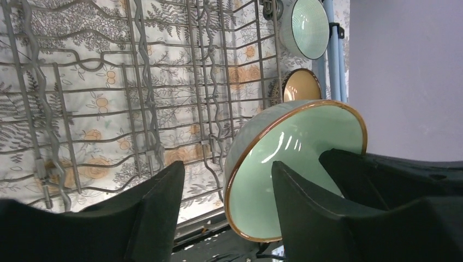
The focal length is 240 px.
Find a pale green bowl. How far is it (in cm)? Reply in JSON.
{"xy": [303, 127], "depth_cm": 19.1}
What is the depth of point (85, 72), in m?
0.275
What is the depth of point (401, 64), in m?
0.583
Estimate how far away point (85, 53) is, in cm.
27.4
